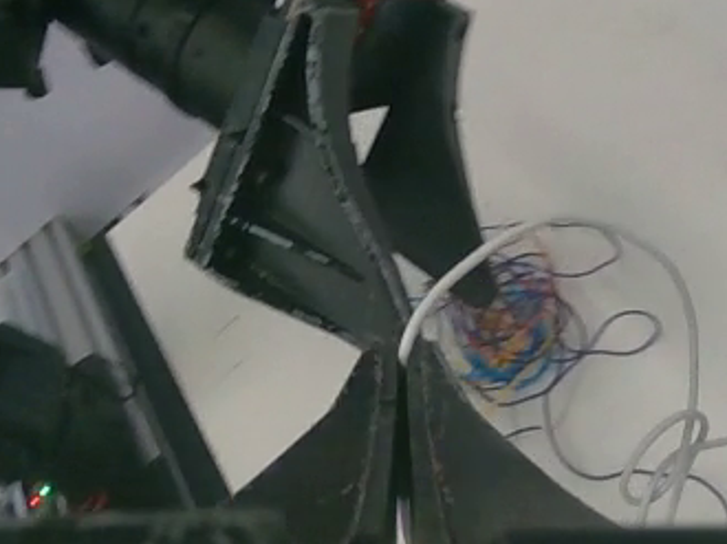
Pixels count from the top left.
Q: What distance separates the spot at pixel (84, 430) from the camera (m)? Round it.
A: 0.62 meters
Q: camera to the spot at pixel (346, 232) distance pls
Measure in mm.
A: 282 millimeters
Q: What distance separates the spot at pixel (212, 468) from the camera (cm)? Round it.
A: 63 centimeters
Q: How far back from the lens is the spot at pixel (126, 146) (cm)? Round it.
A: 89 centimeters
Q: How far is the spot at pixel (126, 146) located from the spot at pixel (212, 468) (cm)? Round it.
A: 40 centimeters
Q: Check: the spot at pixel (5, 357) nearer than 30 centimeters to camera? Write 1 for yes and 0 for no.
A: 0
